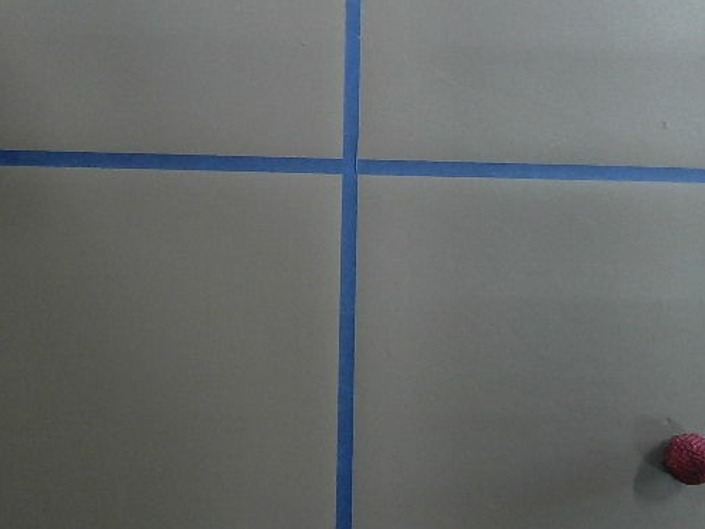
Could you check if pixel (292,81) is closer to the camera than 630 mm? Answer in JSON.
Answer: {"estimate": true}
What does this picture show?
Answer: A plain greyish surface is divided by crossing strips of blue tape, with a small, bumpy, dark pink object that looks like a raspberry at the lower right edge.
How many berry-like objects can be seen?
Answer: There is one.
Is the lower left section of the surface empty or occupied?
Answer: Empty
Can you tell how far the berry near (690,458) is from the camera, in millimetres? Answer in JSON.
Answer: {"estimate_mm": 387}
